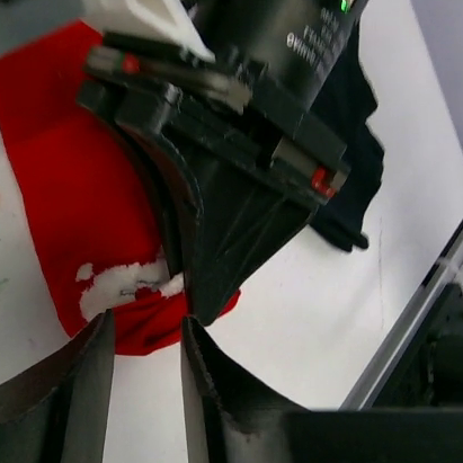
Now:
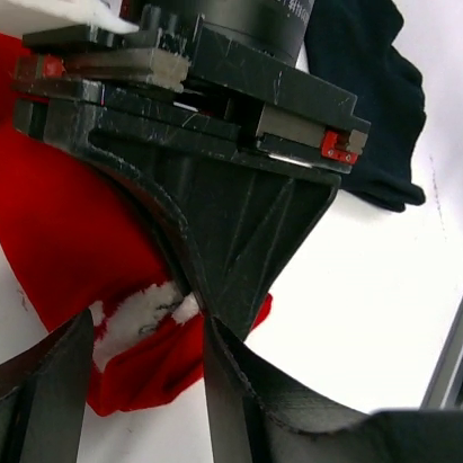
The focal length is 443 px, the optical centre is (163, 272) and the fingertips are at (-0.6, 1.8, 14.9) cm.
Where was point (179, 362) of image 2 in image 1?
[159, 326]
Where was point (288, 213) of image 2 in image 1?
[271, 225]
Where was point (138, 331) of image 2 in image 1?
[120, 293]
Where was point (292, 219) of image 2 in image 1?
[273, 230]
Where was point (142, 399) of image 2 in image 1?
[124, 347]
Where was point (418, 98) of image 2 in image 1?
[378, 168]
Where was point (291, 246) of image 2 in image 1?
[266, 253]
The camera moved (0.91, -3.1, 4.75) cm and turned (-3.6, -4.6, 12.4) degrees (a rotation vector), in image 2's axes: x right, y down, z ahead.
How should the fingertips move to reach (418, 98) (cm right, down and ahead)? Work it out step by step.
In image 1: (378, 168)
Lens distortion: small, but there's too little parallax to triangulate reliably
Estimated depth ≈ 29.3 cm
Right of the camera ≈ 17.1 cm
Down from the camera ≈ -11.7 cm
From the fingertips = (right, down, depth) − fingertips = (17.1, -11.7, 29.3) − (-0.6, 1.8, 14.9) = (17.7, -13.5, 14.4) cm
Between the fingers? no
